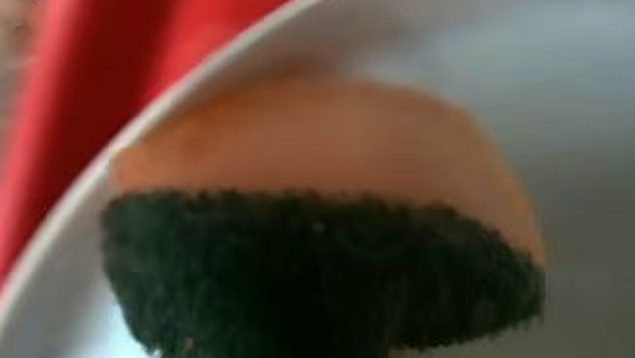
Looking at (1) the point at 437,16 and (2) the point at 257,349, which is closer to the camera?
(2) the point at 257,349

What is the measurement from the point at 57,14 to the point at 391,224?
2.02 inches

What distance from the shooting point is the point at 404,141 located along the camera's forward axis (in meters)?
0.081

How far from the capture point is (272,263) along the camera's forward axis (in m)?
0.067

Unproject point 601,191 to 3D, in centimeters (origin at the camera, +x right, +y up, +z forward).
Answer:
(4.5, -0.2, 10.3)

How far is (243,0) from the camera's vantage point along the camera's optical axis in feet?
0.278

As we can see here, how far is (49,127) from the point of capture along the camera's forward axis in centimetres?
8.4

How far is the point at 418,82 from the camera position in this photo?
0.091m

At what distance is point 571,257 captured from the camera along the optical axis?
0.349 ft

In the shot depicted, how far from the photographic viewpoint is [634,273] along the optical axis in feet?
0.359

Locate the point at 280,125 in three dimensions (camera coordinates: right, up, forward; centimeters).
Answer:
(-0.5, 0.7, 7.8)

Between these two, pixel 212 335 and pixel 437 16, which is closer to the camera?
pixel 212 335

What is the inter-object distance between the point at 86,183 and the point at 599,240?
3.18 inches

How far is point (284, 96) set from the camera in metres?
0.083

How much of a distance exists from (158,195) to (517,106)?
5.6 centimetres

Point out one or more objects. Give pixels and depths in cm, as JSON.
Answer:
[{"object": "orange sponge", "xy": [325, 259], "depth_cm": 6.7}]

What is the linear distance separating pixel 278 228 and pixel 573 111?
55mm
